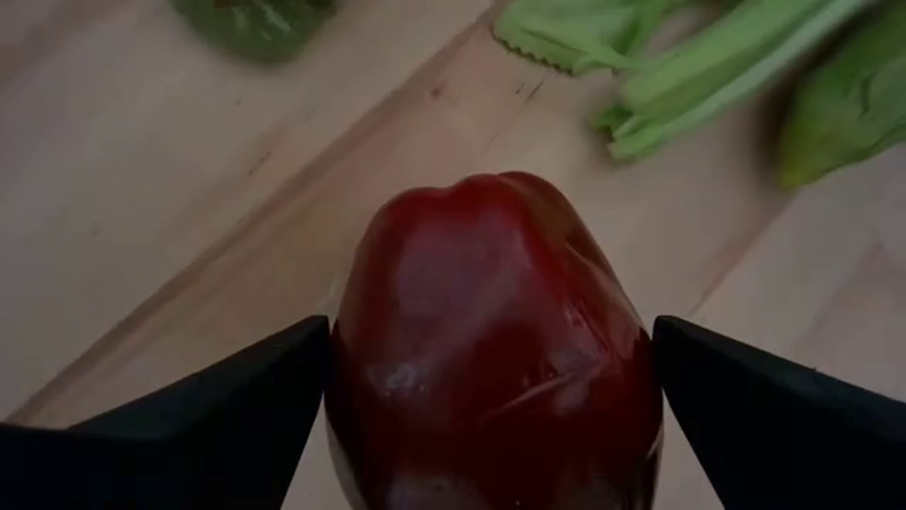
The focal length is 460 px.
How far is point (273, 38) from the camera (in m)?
0.134
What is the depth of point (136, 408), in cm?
6.2
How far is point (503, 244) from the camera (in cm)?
8.6
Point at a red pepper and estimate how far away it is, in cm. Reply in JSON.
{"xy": [496, 394], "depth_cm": 8.0}
